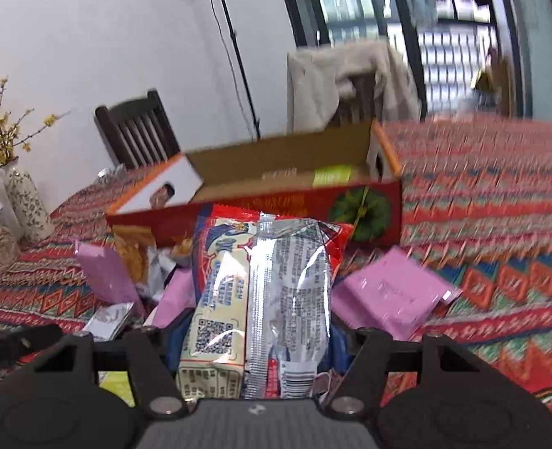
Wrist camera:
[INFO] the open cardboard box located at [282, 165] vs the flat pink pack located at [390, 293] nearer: The flat pink pack.
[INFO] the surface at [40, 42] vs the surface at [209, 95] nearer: The surface at [40, 42].
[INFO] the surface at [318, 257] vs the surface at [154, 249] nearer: The surface at [318, 257].
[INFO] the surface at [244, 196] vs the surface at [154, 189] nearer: The surface at [244, 196].
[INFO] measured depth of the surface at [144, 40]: 115.3 centimeters.
